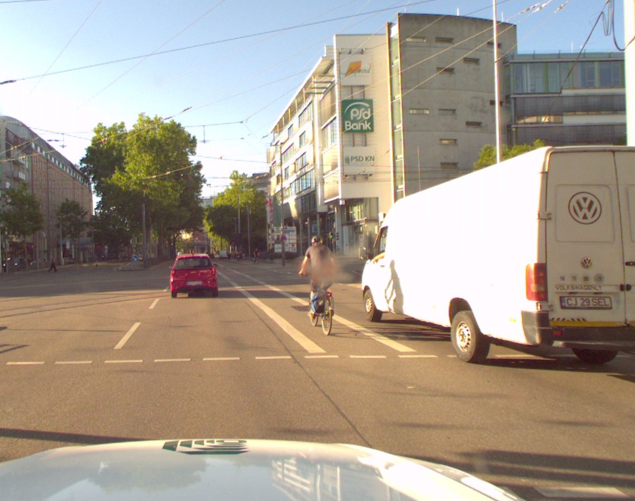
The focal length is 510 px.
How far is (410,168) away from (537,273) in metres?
51.0

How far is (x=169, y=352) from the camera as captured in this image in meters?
7.20

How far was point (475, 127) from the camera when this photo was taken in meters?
58.8

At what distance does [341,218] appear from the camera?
2705 inches

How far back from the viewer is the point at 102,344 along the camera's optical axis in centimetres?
758

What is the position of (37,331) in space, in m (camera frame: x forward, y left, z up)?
(8.76, 5.26, -1.52)

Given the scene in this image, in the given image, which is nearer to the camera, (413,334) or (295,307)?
(413,334)

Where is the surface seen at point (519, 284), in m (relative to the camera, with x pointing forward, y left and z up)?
(6.29, -2.09, -0.37)

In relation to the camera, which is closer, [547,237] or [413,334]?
[547,237]

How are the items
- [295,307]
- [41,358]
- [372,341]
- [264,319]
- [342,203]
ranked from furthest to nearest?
[342,203] → [295,307] → [264,319] → [372,341] → [41,358]

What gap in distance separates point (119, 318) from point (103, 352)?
152 inches

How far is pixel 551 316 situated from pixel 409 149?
51605 mm

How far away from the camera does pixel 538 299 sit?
601cm

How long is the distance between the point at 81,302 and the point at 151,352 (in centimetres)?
943

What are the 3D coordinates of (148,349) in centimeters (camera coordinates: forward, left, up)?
(742, 258, -148)

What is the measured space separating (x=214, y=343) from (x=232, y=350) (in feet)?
1.80

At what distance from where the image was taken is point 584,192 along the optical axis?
19.8 ft

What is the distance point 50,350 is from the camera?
280 inches

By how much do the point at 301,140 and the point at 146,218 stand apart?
3417 cm

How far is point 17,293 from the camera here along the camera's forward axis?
19.0 meters

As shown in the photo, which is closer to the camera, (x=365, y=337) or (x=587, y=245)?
(x=587, y=245)

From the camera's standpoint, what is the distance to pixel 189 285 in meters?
16.1

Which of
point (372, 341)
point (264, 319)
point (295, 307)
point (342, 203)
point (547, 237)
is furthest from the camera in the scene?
point (342, 203)
